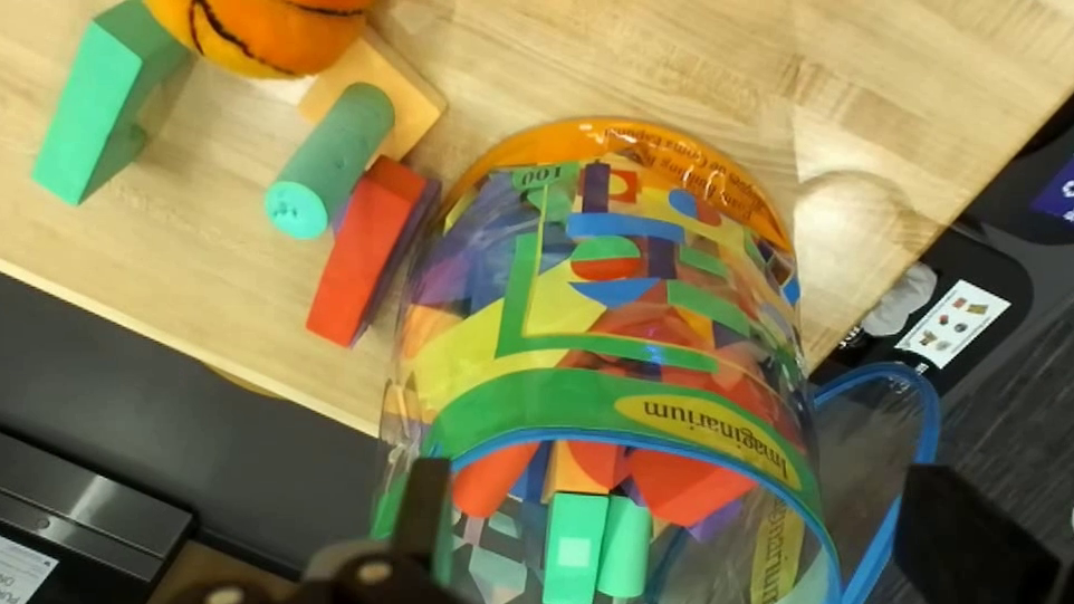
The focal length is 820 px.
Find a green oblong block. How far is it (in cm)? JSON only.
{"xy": [310, 190], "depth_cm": 45.3}
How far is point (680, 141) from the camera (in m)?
0.539
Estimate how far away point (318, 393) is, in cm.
78.8
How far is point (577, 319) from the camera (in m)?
0.407
